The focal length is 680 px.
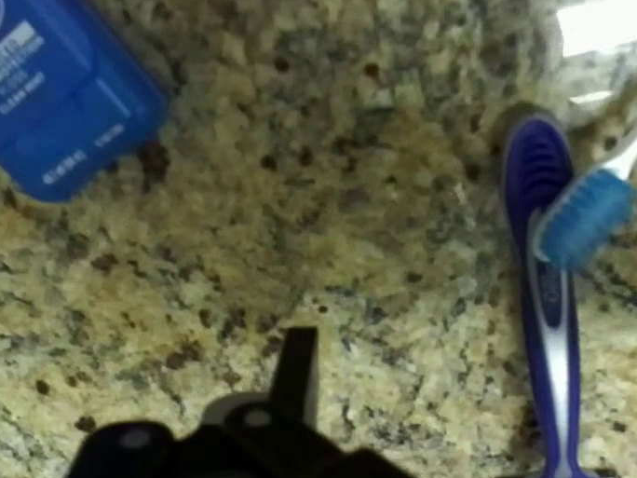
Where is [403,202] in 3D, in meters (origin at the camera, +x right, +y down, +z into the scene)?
(0.022, -0.009, 0.171)

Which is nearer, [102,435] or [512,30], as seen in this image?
[102,435]

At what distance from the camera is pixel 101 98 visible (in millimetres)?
154

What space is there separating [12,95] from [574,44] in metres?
0.12

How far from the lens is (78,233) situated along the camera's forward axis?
0.19 m

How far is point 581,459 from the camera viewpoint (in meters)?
0.20

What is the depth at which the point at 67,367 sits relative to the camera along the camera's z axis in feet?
0.69

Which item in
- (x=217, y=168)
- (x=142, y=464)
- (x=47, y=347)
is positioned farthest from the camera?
(x=47, y=347)

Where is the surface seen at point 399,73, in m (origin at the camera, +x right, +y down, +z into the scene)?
(0.019, -0.038, 0.157)

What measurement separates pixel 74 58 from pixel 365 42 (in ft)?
0.20

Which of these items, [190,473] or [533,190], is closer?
[190,473]

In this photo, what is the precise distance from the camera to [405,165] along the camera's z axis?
6.56 inches

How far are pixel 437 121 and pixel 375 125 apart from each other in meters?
0.01

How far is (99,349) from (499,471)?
12.6 cm

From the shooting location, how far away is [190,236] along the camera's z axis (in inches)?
7.27

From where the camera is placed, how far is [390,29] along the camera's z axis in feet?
0.50

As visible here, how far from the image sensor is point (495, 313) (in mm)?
180
